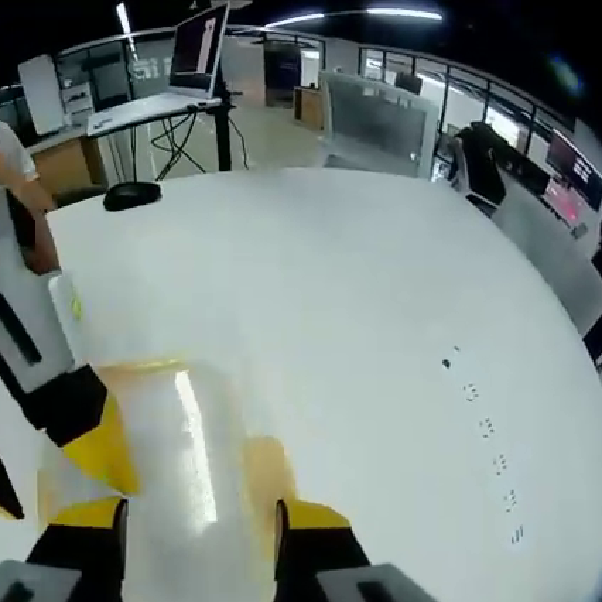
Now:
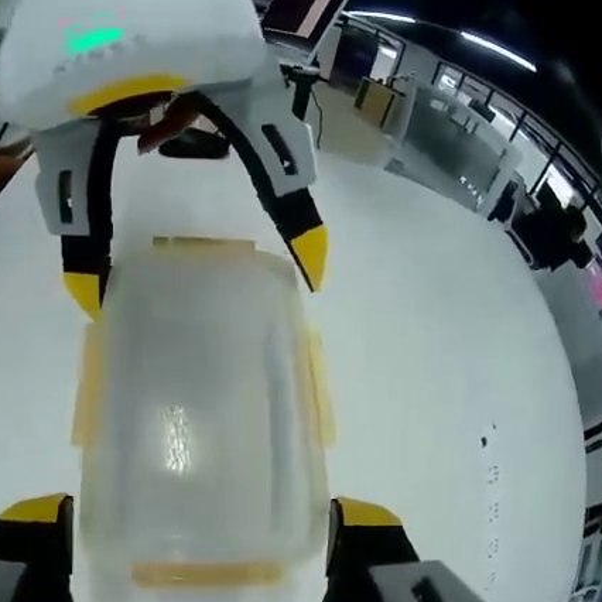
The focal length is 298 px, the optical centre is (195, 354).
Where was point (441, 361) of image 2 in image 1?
[377, 306]
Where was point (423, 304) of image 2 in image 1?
[349, 265]
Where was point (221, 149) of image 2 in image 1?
[153, 193]
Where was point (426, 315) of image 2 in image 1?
[353, 273]
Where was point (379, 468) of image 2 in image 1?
[324, 407]
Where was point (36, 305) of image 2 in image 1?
hidden
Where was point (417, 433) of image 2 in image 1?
[361, 370]
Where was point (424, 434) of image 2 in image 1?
[370, 370]
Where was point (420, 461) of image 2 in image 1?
[371, 394]
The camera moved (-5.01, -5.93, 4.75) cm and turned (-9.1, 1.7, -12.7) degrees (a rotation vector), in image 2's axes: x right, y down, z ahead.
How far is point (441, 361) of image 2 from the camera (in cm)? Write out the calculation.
Same point in image 1: (377, 306)
Lens distortion: too large to triangulate
Depth by eye: about 22.7 cm
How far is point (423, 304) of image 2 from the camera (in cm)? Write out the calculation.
Same point in image 1: (349, 265)
Lens distortion: too large to triangulate
Depth by eye: about 25.7 cm
